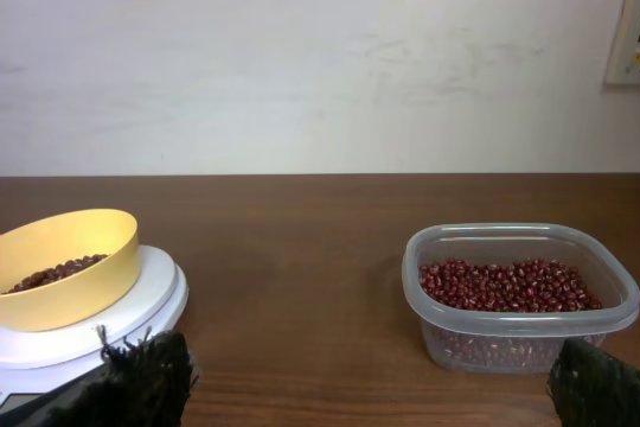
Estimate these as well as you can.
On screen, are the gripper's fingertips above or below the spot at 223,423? In the picture, the gripper's fingertips are above the spot at 223,423.
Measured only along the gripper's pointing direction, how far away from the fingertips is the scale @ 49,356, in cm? Estimated 13.0 centimetres.
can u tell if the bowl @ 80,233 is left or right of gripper Left, I think.
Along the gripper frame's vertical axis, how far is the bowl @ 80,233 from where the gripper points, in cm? It's 9.2 centimetres down.
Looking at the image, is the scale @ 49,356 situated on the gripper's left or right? The scale @ 49,356? left.
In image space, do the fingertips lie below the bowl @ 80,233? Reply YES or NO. YES.
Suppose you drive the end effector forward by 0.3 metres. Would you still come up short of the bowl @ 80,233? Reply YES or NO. NO
